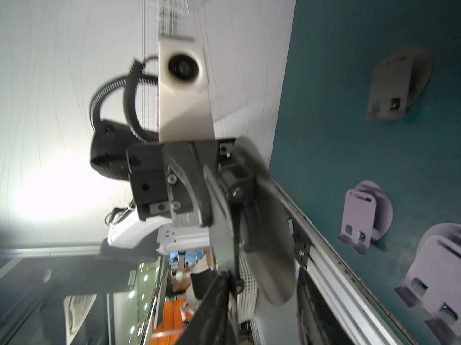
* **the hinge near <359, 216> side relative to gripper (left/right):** Right.
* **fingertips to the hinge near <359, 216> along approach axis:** 7in.
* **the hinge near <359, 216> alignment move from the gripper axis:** 6in right, 4in down.
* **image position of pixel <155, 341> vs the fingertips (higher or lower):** Lower.
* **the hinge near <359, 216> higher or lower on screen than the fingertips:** Higher.
